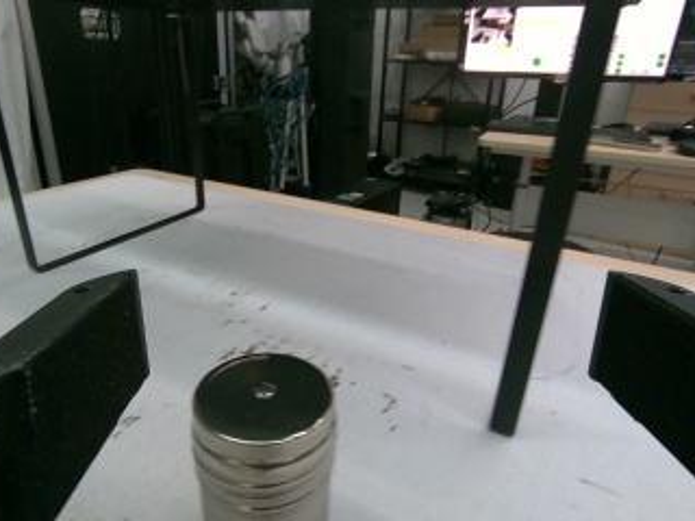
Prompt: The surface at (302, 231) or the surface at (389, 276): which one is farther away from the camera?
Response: The surface at (302, 231).

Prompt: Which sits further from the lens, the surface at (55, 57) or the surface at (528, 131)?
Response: The surface at (55, 57).

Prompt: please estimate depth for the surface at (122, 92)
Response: About 192.0 centimetres.

